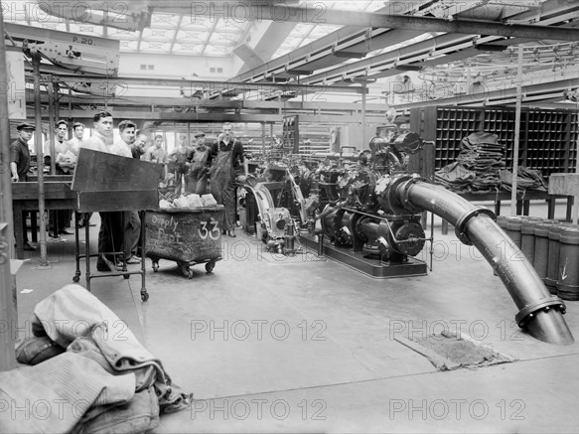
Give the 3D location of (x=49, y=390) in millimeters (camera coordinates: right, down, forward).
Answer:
(-1234, 893, 2915)

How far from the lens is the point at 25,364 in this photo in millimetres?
3566

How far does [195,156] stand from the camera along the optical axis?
10886 millimetres

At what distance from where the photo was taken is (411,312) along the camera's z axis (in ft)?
17.7

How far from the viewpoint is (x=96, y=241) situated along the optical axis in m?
8.98

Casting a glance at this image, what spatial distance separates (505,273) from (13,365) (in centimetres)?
392

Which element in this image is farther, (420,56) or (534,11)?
(420,56)

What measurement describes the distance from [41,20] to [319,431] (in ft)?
21.6

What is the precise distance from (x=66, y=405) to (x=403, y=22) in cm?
458

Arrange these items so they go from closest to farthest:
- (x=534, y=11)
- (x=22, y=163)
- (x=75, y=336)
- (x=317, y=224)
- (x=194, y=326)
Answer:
(x=75, y=336), (x=194, y=326), (x=534, y=11), (x=22, y=163), (x=317, y=224)

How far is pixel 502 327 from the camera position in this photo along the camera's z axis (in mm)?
5009

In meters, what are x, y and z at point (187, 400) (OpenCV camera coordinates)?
(-0.61, 1.09, 3.38)

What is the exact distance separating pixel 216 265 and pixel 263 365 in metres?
3.46

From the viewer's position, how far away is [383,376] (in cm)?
387

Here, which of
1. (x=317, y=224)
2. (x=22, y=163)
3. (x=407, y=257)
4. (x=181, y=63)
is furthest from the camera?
(x=181, y=63)

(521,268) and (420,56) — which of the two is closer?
(521,268)

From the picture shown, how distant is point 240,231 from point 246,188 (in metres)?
1.24

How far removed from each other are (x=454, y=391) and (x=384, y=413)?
1.99 feet

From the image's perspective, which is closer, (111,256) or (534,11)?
(534,11)

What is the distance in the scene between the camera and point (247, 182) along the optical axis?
9467mm

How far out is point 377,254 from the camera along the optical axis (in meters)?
7.26

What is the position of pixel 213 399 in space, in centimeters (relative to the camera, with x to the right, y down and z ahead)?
(-47, 112, 347)

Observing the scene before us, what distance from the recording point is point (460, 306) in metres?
5.65
